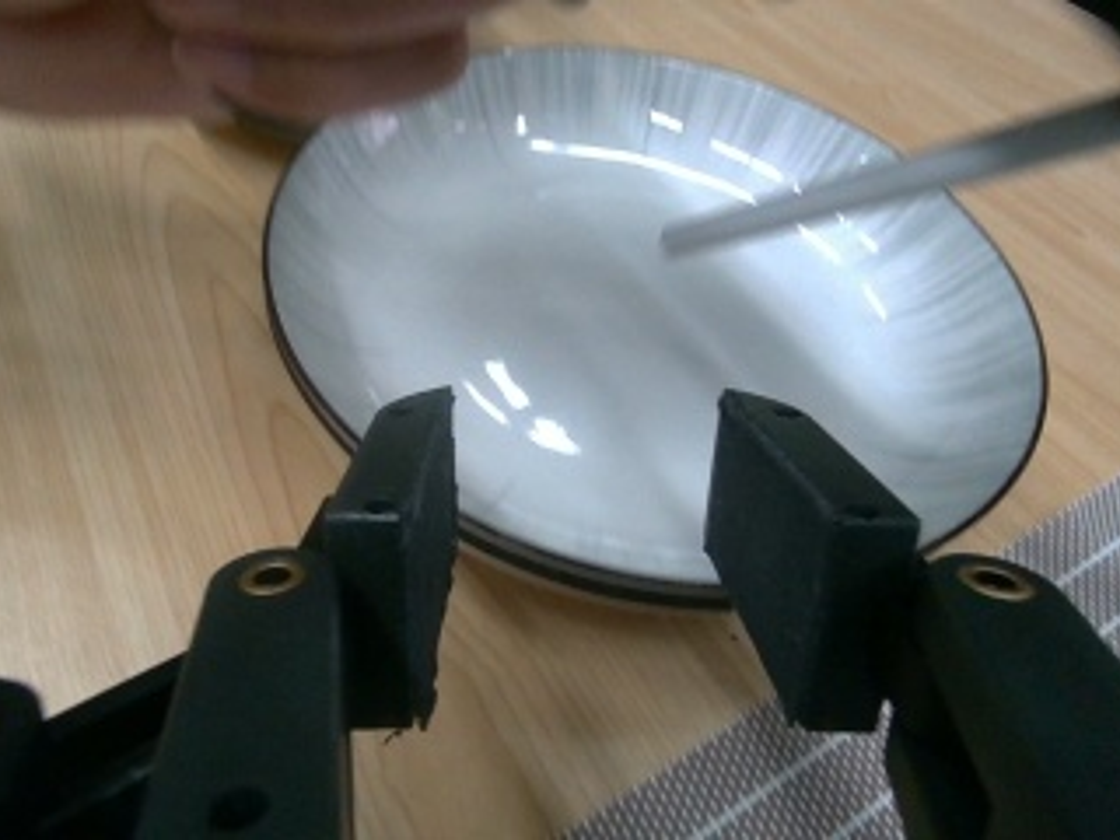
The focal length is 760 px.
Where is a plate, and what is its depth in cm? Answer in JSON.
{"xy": [470, 271], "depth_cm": 20.4}
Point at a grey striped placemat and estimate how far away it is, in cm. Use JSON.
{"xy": [775, 778], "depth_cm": 14.5}
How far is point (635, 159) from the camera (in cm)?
23.7
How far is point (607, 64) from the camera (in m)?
0.231
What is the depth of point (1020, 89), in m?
0.340
